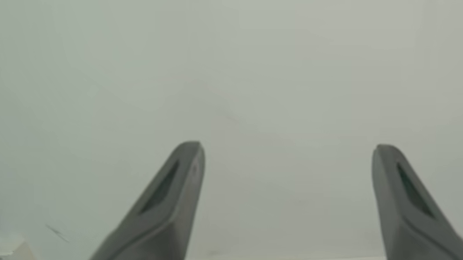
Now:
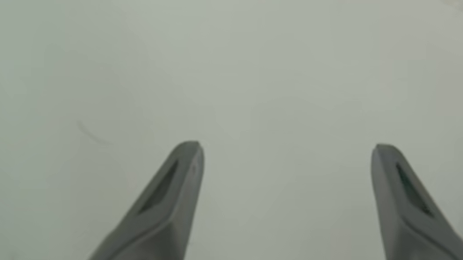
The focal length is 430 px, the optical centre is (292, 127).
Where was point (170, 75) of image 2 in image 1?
[293, 70]
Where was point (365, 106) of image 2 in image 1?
[447, 92]
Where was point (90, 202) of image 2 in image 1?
[224, 168]
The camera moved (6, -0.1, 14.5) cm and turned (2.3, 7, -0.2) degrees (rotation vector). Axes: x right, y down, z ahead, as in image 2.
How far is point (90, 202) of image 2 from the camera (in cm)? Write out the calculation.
In image 1: (224, 168)
Lens distortion: small
Corrected for the turn = (224, 168) rotated by (-2.3, -7, 0.2) degrees = (168, 187)
Parallax in x = 168 - 90 = 78 px
Pixels from centre = 168 - 292 = -124 px
Depth = (focal length * move right - pixels from centre * move ahead) / parallax = (430 * 6 - (-124) * 14.5) / 78 = (2580 - (-1798)) / 78 = 4378 / 78 = 56.1 cm
